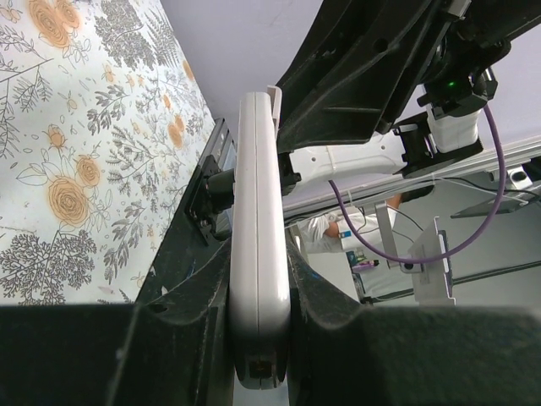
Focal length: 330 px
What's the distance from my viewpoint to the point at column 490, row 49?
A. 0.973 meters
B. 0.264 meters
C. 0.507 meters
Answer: B
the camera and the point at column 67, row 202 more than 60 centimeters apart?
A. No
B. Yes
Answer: A
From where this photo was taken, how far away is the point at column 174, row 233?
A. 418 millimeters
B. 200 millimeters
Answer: A
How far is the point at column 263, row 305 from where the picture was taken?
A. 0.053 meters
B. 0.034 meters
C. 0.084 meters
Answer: C
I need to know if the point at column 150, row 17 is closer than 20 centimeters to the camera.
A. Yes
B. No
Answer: B
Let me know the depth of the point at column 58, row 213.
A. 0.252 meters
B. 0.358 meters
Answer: A
